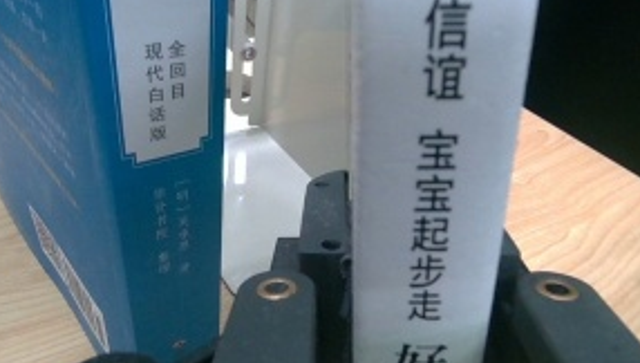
- How far back from the lens is the spot at column 184, row 205? No need to be exact.
- The depth is 122 mm.
- closest to cam between the spot at column 339, row 133 and the spot at column 327, row 292?
- The spot at column 327, row 292 is closer to the camera.
- Checking: how far is the spot at column 186, row 104 from my camera right now? No need to be exact.
- Roughly 106 mm.
- Let me know the depth of the spot at column 180, row 292. No need to be exact.
- Estimated at 140 mm.
- How far is the spot at column 180, row 292 located from the spot at column 186, row 104? No need to be exact.
- ~61 mm
- Tell me the distance from the viewpoint to the spot at column 90, row 283. No need to be exact.
- Roughly 155 mm.
- Find the depth of the spot at column 90, row 256. No need to be exact.
- Estimated at 141 mm.
- Find the distance between the spot at column 184, row 205 and the spot at column 327, row 292. No need to be exact.
- That's roughly 56 mm.
